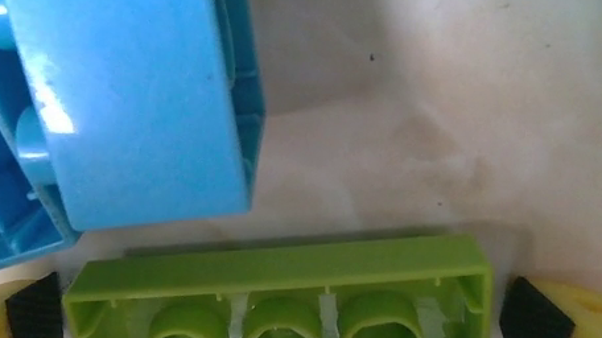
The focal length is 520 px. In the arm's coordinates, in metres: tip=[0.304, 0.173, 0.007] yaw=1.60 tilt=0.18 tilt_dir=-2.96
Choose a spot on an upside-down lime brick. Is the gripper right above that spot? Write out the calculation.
Upside-down lime brick: at (279, 329)
Spot straight below the gripper: (282, 306)
Error right in the picture ≈ -0.001 m
Error up in the picture ≈ 0.000 m
Picture right, in the arm's axes = (cos(yaw), sin(yaw)) = (cos(1.60), sin(1.60)) = (-0.029, 1.000)
Picture up, in the arm's axes = (-sin(yaw), cos(yaw)) = (-1.000, -0.029)
Move = error right × picture right + error up × picture up = -0.001 × (-0.029, 1.000) + 0.000 × (-1.000, -0.029) = (0.000, -0.001) m
Goal = tip + move = (0.304, 0.173) + (0.000, -0.001) = (0.304, 0.172) m
Length of the move = √(0.000² + (-0.001)²) = 0.001 m
Lined up (within 0.02 m)? 0.001 < 0.02, so yes
